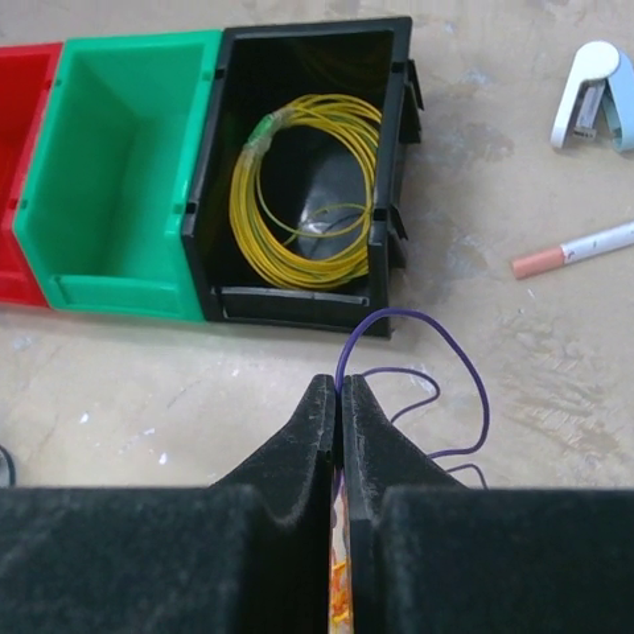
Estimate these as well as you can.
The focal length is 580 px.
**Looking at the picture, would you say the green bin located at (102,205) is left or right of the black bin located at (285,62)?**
left

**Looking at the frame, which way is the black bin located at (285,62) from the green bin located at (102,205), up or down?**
up

